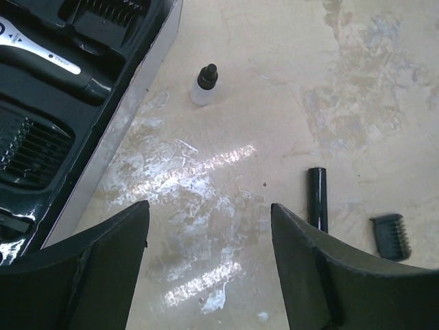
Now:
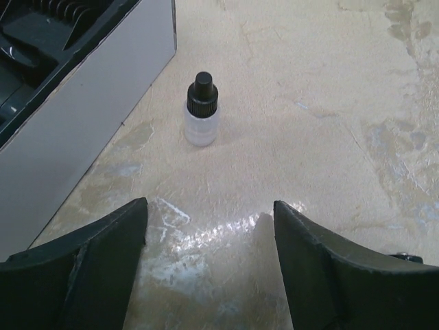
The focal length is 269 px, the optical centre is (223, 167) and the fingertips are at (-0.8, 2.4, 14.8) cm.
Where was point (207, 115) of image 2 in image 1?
[210, 88]
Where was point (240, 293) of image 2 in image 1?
[230, 192]
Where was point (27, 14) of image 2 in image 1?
[85, 14]
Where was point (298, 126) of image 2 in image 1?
[262, 91]
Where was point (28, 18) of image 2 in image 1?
[89, 19]
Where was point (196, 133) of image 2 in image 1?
[201, 98]
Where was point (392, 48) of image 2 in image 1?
[324, 33]
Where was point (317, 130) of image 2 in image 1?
[273, 94]
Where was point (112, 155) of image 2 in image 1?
[144, 112]
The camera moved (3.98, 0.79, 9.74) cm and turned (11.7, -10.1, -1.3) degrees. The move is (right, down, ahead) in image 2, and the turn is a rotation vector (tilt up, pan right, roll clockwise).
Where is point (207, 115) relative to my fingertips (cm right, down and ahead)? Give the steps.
In image 1: (210, 88)
Lens distortion: small
Corrected for the turn = (210, 88) rotated by (-11.7, 10.1, 1.3) degrees = (259, 145)
Parallax in x = 259 - 207 = 52 px
Pixels from centre = 259 - 223 = 36 px
Depth = (focal length × move right - pixels from centre × move ahead) / parallax = (269 × 3.98 - 36 × 9.74) / 52 = (1070.62 - 350.64) / 52 = 719.98 / 52 = 13.8 cm
Right of the camera = (x - centre x) × depth / focal length = (207 - 223) × 13.8 / 269 = -0.8 cm
Down from the camera = (y - centre y) × depth / focal length = (115 - 167) × 13.8 / 269 = -2.7 cm
Offset = (right, down, depth) - fingertips = (-0.8, -2.7, 13.8) - (-0.8, 2.4, 14.8) = (0.0, -5.1, -1.0) cm
Would the fingertips close on that exact spot? no
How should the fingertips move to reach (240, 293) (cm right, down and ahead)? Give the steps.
In image 1: (230, 192)
Lens distortion: small
Corrected for the turn = (230, 192) rotated by (-11.7, 10.1, 1.3) degrees = (278, 251)
Parallax in y = 251 - 293 = -42 px
Pixels from centre = 251 - 167 = 84 px
Depth = (focal length × move down - pixels from centre × move ahead) / parallax = (269 × 0.79 - 84 × 9.74) / (-42) = (212.51 - 818.16) / (-42) = -605.65 / (-42) = 14.4 cm
Right of the camera = (x - centre x) × depth / focal length = (240 - 223) × 14.4 / 269 = 0.9 cm
Down from the camera = (y - centre y) × depth / focal length = (293 - 167) × 14.4 / 269 = 6.7 cm
Offset = (right, down, depth) - fingertips = (0.9, 6.7, 14.4) - (-0.8, 2.4, 14.8) = (1.7, 4.3, -0.4) cm
Would the fingertips close on that exact spot? no
